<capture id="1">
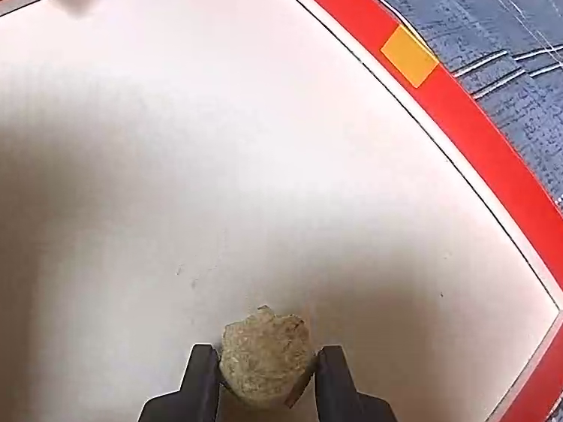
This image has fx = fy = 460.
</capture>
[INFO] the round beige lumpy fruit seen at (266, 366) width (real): 0.023 metres
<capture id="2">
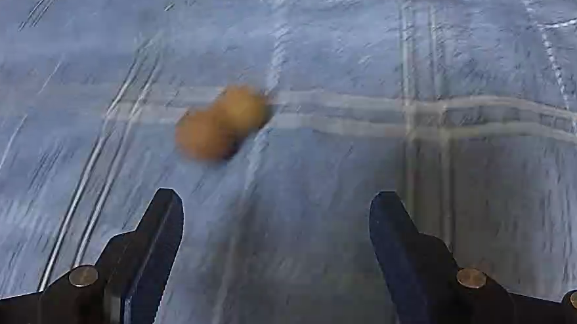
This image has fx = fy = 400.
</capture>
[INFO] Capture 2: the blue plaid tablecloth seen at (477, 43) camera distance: 0.190 metres
